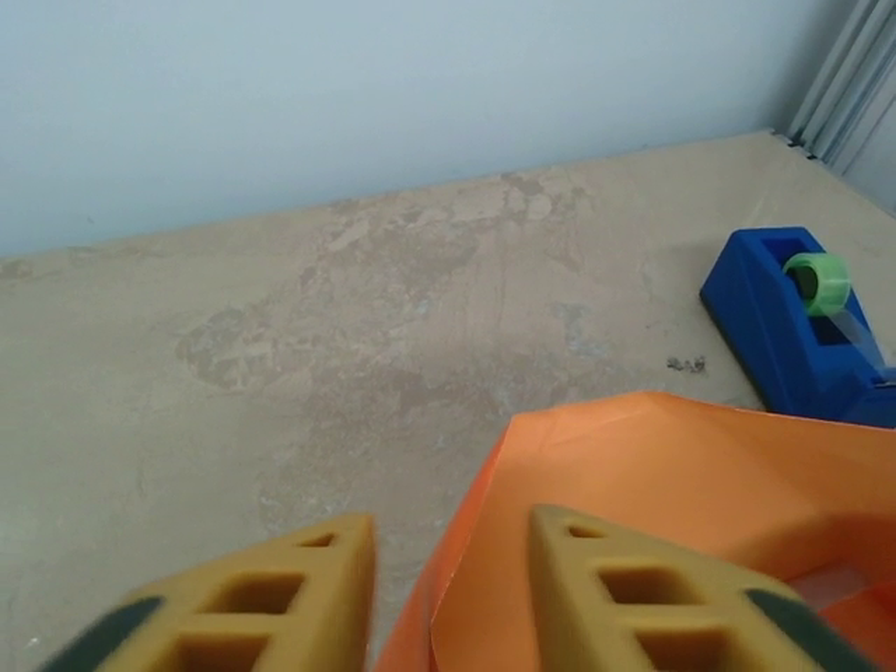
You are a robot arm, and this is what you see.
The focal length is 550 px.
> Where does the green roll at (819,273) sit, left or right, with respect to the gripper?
right
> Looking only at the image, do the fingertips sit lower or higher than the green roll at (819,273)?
lower
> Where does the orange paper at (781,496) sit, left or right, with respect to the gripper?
right
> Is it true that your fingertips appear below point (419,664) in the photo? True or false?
false
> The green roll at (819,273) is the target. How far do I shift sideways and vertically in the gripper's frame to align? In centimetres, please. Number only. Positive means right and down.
(23.9, 4.6)
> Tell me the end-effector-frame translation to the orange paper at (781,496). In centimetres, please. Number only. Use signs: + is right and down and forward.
(8.3, 2.3, 3.4)
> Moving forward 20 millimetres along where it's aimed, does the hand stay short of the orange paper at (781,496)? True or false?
true
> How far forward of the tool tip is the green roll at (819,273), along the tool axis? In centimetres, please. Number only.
26.1
